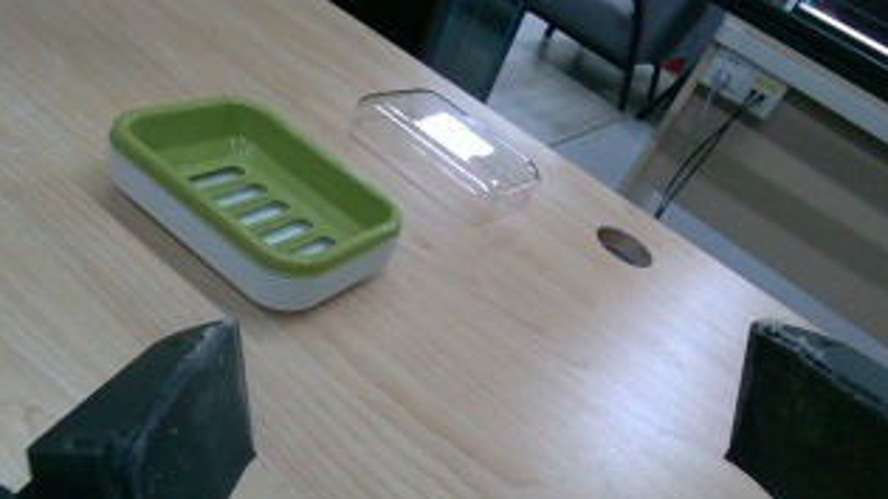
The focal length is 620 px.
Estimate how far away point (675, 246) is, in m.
0.503
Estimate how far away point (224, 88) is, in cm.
42.2
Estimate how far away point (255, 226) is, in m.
0.308
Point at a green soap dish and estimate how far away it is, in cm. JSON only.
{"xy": [291, 226], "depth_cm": 31.9}
